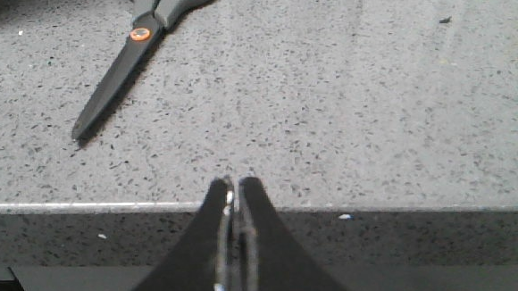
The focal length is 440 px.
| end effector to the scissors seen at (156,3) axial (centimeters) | 18.4 |
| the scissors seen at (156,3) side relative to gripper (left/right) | left |
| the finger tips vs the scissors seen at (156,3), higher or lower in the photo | lower |
